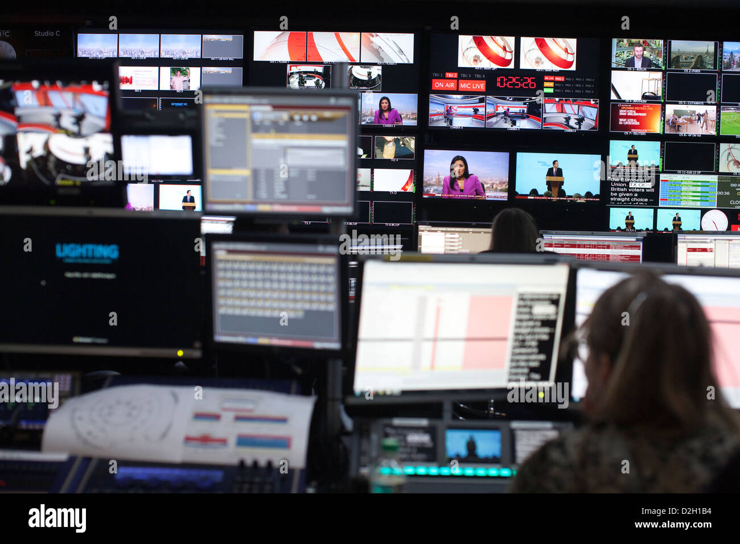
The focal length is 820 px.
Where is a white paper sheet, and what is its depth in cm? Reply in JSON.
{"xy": [184, 425], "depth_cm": 186.1}
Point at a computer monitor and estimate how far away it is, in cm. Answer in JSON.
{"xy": [458, 324], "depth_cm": 190.6}
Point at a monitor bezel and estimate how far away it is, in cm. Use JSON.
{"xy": [457, 394], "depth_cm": 193.2}
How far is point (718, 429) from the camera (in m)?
1.56
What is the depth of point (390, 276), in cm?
187.7
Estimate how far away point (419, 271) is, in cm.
188.4
